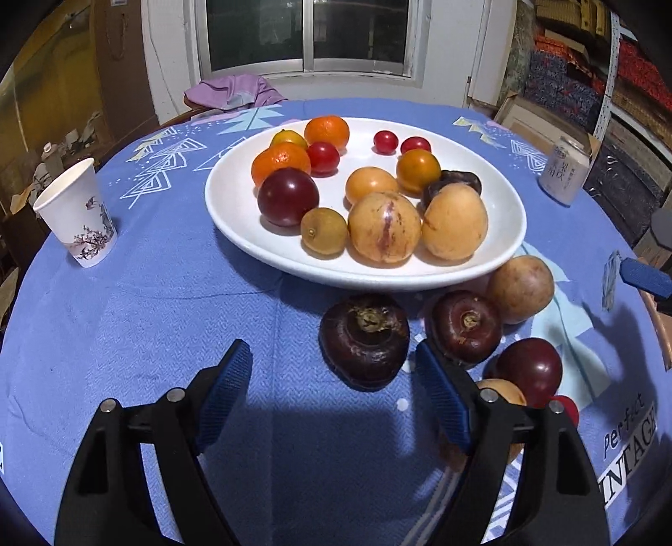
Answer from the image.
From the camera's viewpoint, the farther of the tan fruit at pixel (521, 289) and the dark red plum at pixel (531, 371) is the tan fruit.
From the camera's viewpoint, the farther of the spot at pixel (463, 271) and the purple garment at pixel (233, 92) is the purple garment at pixel (233, 92).
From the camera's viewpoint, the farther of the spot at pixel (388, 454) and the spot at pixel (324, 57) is the spot at pixel (324, 57).
